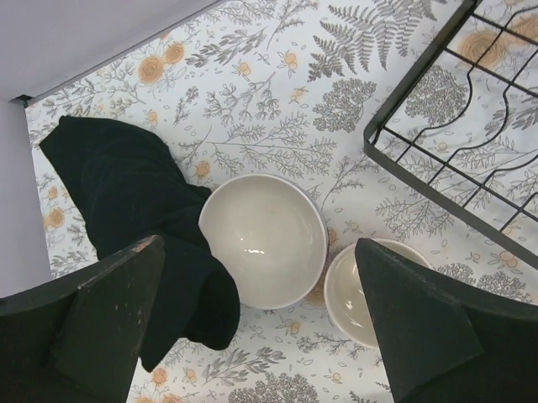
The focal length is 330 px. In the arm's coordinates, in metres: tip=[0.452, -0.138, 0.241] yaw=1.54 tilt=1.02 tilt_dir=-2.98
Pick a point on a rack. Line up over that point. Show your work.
Rack: pixel (392, 144)
Spot straight below the gripper: (312, 243)
Error right in the picture ≈ 0.077 m
Error up in the picture ≈ 0.102 m
Picture right, in the arm's axes = (cos(yaw), sin(yaw)) = (cos(1.54), sin(1.54)) = (0.031, 1.000)
Picture up, in the arm's axes = (-sin(yaw), cos(yaw)) = (-1.000, 0.031)
Move = error right × picture right + error up × picture up = 0.077 × (0.031, 1.000) + 0.102 × (-1.000, 0.031) = (-0.100, 0.080) m
New position = tip + move = (0.452, -0.138) + (-0.100, 0.080) = (0.352, -0.058) m
Length of the move = √((-0.100)² + 0.080²) = 0.128 m
Lined up already (within 0.02 m)? 0.128 ≥ 0.02, so no
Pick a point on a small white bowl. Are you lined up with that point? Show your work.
Small white bowl: pixel (342, 290)
Spot straight below the gripper: (312, 243)
Error right in the picture ≈ 0.028 m
Error up in the picture ≈ -0.036 m
Picture right, in the arm's axes = (cos(yaw), sin(yaw)) = (cos(1.54), sin(1.54)) = (0.031, 1.000)
Picture up, in the arm's axes = (-sin(yaw), cos(yaw)) = (-1.000, 0.031)
Move = error right × picture right + error up × picture up = 0.028 × (0.031, 1.000) + (-0.036) × (-1.000, 0.031) = (0.037, 0.027) m
New position = tip + move = (0.452, -0.138) + (0.037, 0.027) = (0.489, -0.111) m
Length of the move = √(0.037² + 0.027²) = 0.046 m
Lined up (within 0.02 m)? 0.046 ≥ 0.02, so no
